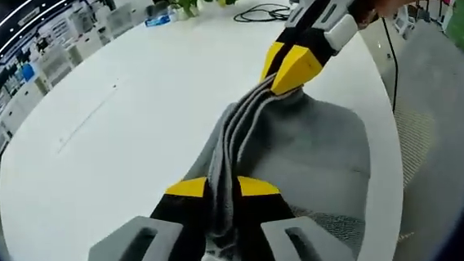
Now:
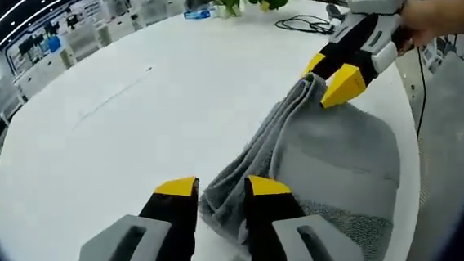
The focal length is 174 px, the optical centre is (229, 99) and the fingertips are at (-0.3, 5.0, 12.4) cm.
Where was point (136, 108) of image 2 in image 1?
[110, 126]
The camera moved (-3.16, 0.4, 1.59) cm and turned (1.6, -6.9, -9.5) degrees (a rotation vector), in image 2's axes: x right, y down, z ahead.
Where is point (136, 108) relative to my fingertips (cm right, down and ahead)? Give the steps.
In image 1: (110, 126)
Lens distortion: too large to triangulate
Depth ~ 28.4 cm
Right of the camera ~ -16.9 cm
Down from the camera ~ 1.6 cm
Offset = (right, down, depth) - fingertips = (-16.9, 1.6, 28.4) - (-0.3, 5.0, 12.4) = (-16.6, -3.4, 16.0) cm
Would closing now pinch that exact spot? no
